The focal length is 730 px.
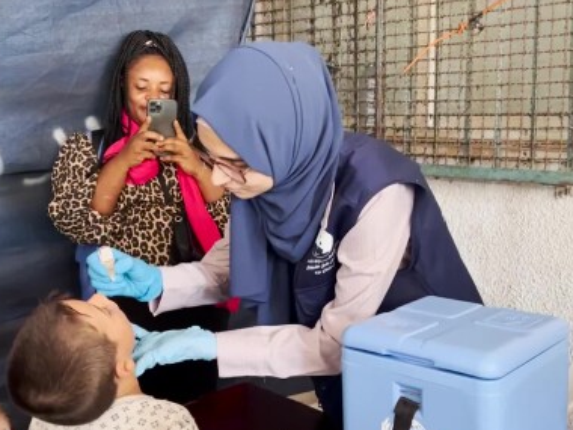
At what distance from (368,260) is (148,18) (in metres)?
0.99

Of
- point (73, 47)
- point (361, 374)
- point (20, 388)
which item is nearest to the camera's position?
point (361, 374)

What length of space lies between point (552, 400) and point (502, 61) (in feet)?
3.95

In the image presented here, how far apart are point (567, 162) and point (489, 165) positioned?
229mm

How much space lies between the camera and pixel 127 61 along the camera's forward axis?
1.77 m

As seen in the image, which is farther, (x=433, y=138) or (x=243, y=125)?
(x=433, y=138)

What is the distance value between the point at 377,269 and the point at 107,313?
43 cm

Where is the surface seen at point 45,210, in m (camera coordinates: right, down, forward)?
(-0.57, -0.01, 1.79)

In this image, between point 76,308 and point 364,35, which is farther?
point 364,35

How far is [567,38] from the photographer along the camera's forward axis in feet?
5.60

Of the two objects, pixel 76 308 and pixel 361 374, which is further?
pixel 76 308

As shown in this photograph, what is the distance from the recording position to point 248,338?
1206mm

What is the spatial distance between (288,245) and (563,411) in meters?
0.55

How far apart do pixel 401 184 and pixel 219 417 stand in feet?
1.75

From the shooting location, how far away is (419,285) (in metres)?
1.19

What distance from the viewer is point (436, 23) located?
6.60ft

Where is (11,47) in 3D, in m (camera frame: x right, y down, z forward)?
(-0.59, -0.36, 1.62)

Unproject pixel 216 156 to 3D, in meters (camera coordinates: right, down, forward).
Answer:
(-0.11, -0.10, 1.20)

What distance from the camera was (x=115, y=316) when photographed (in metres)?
1.17

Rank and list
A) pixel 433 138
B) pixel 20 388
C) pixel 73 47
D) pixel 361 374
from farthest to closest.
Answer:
pixel 433 138 > pixel 73 47 > pixel 20 388 > pixel 361 374

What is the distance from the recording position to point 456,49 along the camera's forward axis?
195 cm

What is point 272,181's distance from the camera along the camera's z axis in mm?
1200

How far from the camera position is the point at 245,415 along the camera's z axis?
4.32ft
